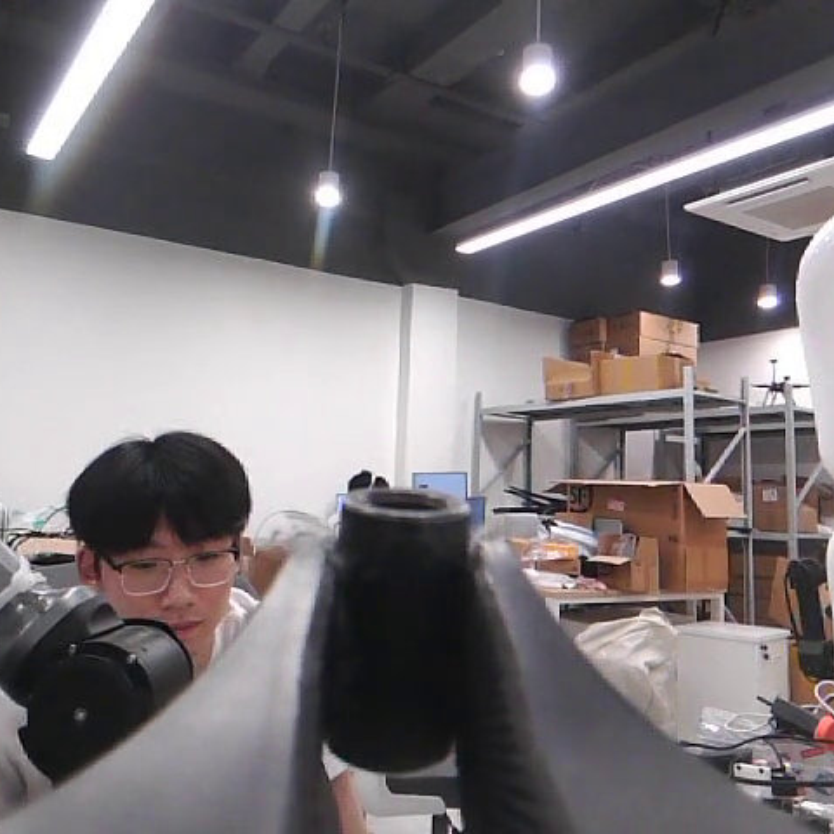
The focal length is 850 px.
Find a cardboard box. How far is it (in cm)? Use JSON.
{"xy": [570, 381], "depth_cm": 463.8}
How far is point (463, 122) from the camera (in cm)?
442.3
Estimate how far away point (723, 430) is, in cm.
451.5
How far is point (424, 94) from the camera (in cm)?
410.2
